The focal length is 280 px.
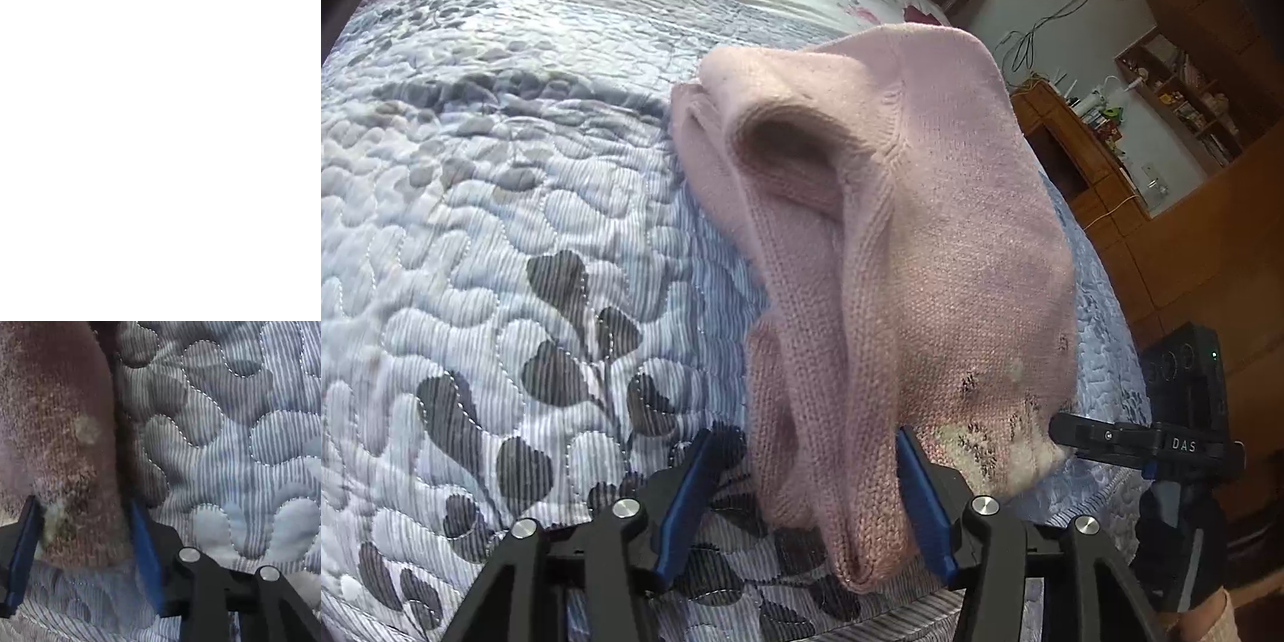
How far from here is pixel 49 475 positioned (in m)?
0.102

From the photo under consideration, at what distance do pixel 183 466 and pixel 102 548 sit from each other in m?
0.047

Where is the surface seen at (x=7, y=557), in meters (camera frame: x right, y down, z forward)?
(-0.046, 0.026, 0.076)

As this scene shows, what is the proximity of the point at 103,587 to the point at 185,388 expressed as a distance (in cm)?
9.6

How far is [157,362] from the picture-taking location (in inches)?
4.30

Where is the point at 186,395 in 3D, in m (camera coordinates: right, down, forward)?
(0.011, -0.032, 0.103)

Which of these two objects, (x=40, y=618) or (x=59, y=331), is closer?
(x=59, y=331)

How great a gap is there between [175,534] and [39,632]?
0.395ft

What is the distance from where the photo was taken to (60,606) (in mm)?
138

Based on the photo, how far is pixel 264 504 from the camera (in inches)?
3.53

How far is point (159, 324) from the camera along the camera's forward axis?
4.21 inches

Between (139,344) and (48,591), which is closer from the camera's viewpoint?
(139,344)

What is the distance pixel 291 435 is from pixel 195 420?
0.037m

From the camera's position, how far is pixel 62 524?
10.7 centimetres

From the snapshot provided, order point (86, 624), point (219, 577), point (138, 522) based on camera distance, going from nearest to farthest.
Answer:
1. point (219, 577)
2. point (138, 522)
3. point (86, 624)

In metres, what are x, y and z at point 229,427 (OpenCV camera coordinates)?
(0.025, -0.018, 0.095)

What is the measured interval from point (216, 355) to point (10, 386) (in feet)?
0.267

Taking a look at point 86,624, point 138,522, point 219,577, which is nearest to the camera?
point 219,577

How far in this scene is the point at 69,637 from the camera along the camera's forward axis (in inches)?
5.28

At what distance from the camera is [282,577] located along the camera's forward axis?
0.261 feet

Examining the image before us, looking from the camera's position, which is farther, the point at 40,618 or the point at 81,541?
the point at 40,618

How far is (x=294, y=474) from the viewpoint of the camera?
8.5 cm
